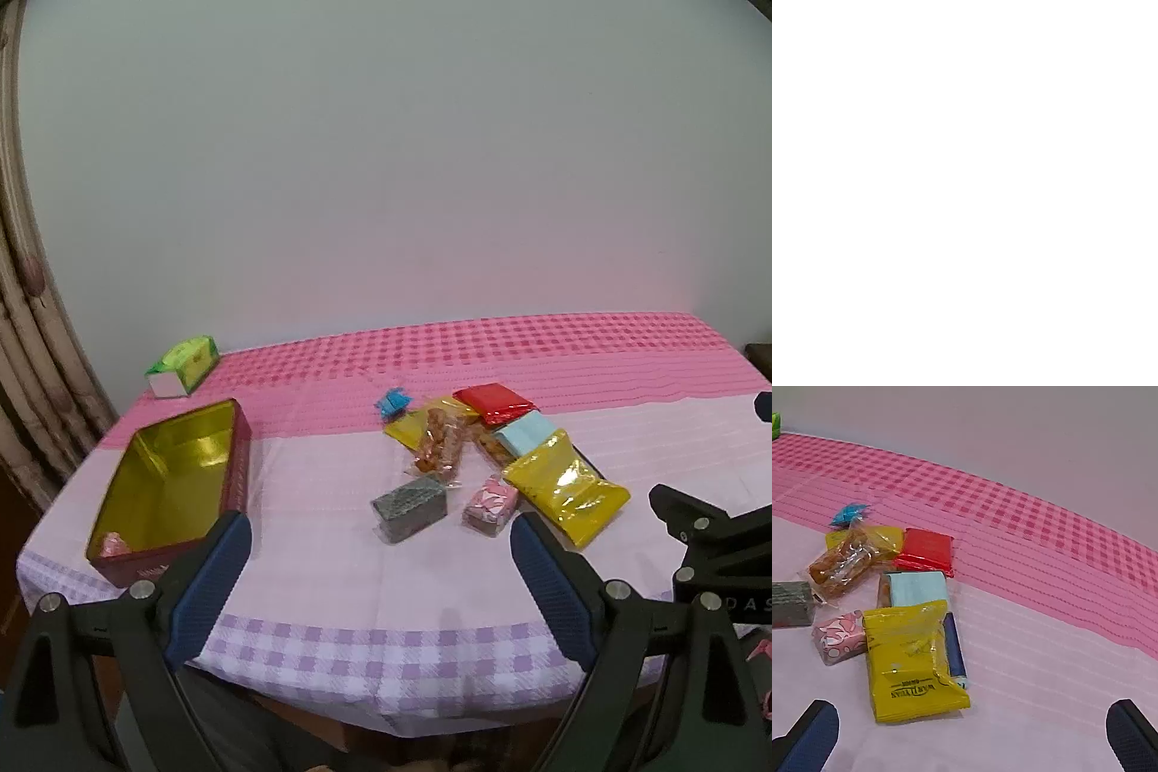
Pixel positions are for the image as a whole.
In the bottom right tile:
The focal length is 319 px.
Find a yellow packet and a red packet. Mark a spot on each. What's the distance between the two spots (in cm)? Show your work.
Yellow packet: at (910, 667), depth ≈ 23.4 cm
Red packet: at (924, 550), depth ≈ 33.5 cm
Offset in the image plane ≈ 10.7 cm
Depth offset = 33.5 - 23.4 = 10.1 cm
Distance = √(offset in the image plane² + depth offset²) = √(10.7² + 10.1²) = 14.7 cm
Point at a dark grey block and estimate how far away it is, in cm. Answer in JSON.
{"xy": [779, 603], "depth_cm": 24.5}
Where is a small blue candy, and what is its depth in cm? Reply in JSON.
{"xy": [850, 512], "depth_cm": 36.4}
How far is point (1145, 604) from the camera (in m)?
0.416
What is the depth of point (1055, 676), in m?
0.298
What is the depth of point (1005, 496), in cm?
53.0
